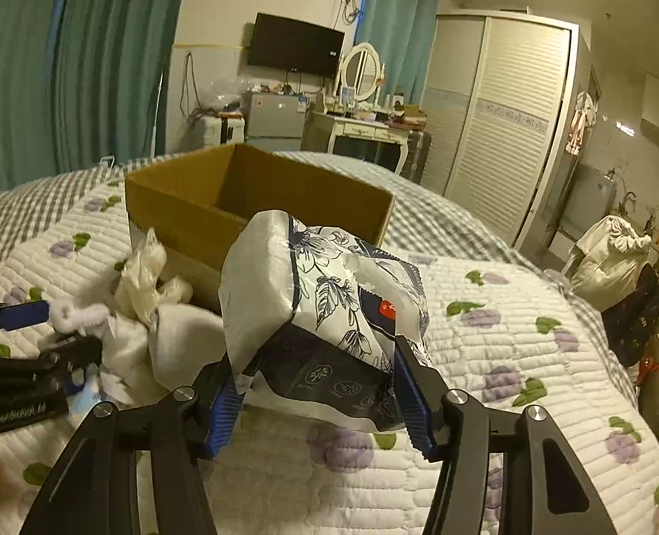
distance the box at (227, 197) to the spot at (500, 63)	2.50 metres
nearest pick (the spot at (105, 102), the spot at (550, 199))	the spot at (105, 102)
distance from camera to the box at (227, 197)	0.37 metres
